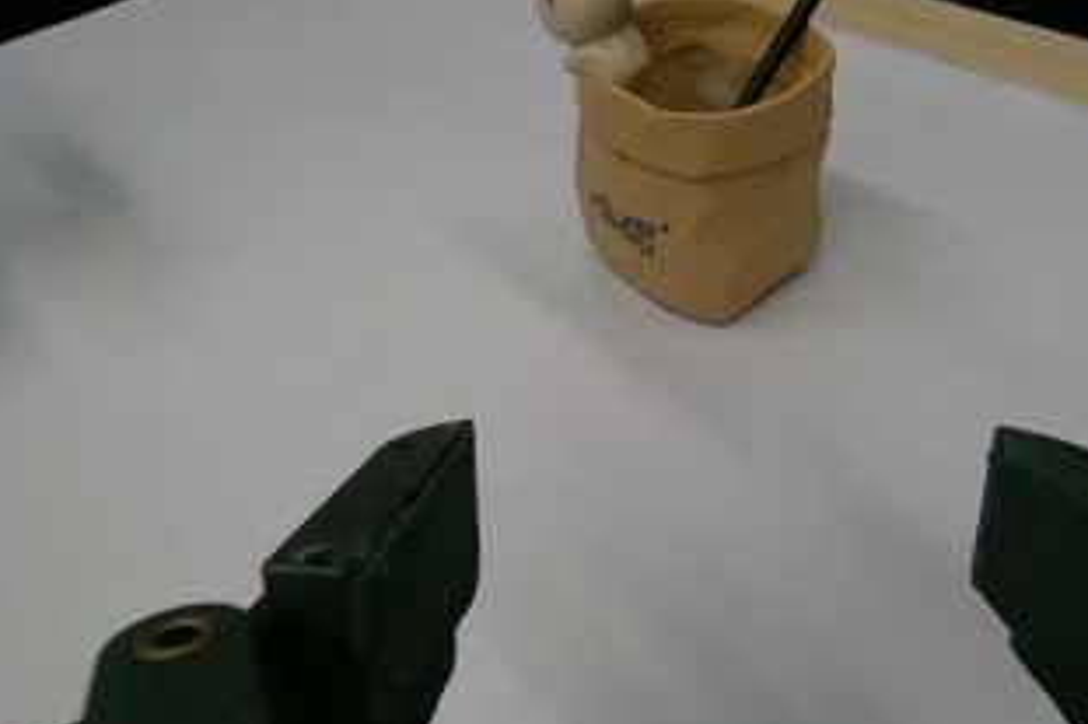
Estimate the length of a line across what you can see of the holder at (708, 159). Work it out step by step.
Physical span ≈ 7.8 cm
Edge pixels: (575, 159), (823, 159)
Span in the image = 823 - 575 = 248 px
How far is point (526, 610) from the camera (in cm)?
19.8
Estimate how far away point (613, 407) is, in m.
0.237
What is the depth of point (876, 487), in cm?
21.0
